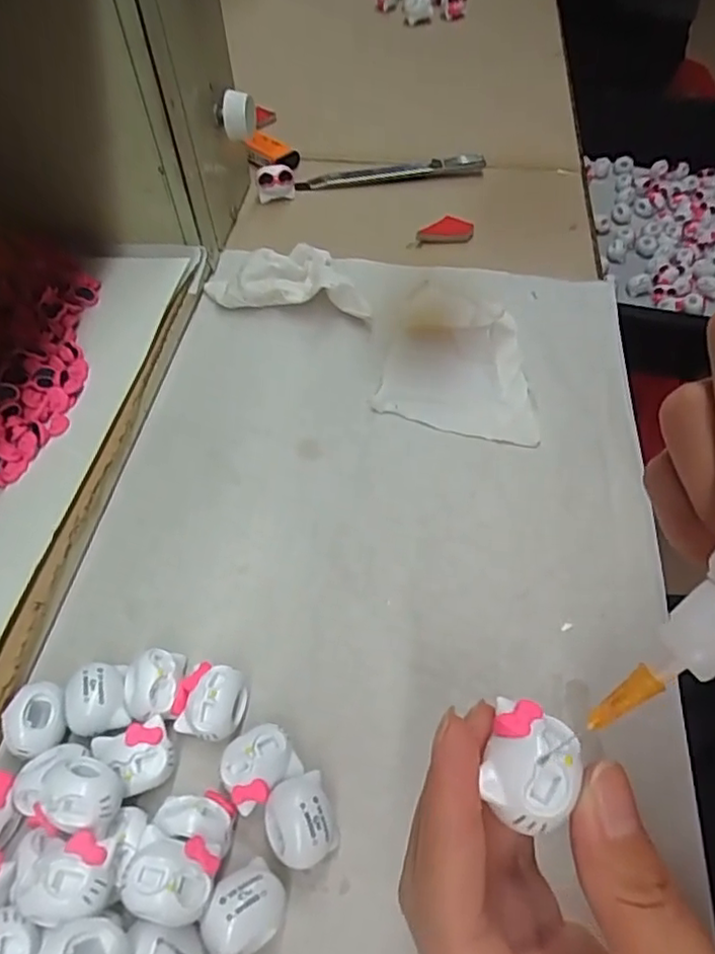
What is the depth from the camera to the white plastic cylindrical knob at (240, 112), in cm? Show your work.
Edge pixels: (238, 90), (238, 142)
Real size parallel to the image plane ≈ 3.0 cm
Size in pixels = 142 - 90 = 52 px
Focal length ≈ 630 px
Depth = focal length × real size / size in pixels = 630 × 3.0 / 52 = 36.3 cm
